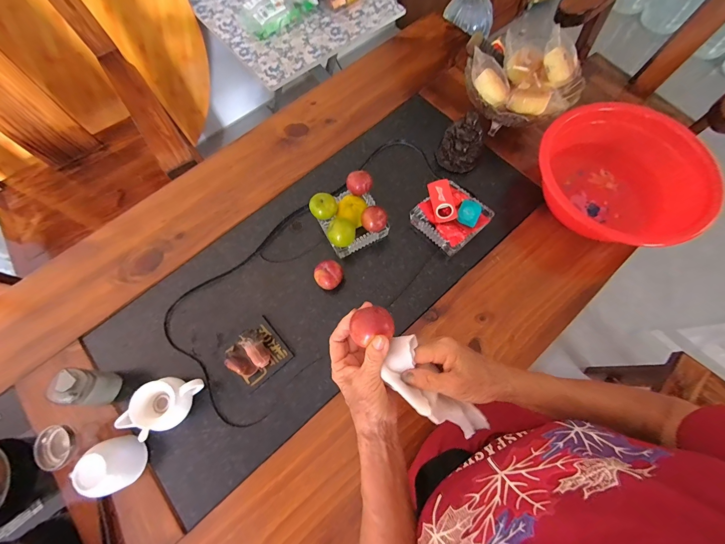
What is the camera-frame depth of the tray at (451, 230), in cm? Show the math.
Edge pixels: (427, 237), (470, 194)
Real size parallel to the image plane ≈ 12.3 cm
Size in pixels = √((470 - 427)² + (237 - 194)²) = 61 px
Focal length ≈ 300 px
Distance from the camera = focal length · real size / size in pixels = 300 · 12.3 / 61 = 60.5 cm
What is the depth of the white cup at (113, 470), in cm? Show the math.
Edge pixels: (71, 485), (146, 447)
Real size parallel to the image plane ≈ 13.1 cm
Size in pixels = √((146 - 71)² + (485 - 447)²) = 84 px
Distance from the camera = focal length · real size / size in pixels = 300 · 13.1 / 84 = 46.8 cm
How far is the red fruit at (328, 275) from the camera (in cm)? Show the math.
Edge pixels: (328, 259), (328, 290)
Real size parallel to the image plane ≈ 6.0 cm
Size in pixels = 290 - 259 = 31 px
Distance from the camera = focal length · real size / size in pixels = 300 · 6.0 / 31 = 58.1 cm
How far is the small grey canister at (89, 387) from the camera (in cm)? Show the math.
Edge pixels: (48, 385), (121, 389)
Real size parallel to the image plane ≈ 12.1 cm
Size in pixels = √((121 - 48)² + (389 - 385)²) = 73 px
Distance from the camera = focal length · real size / size in pixels = 300 · 12.1 / 73 = 49.7 cm
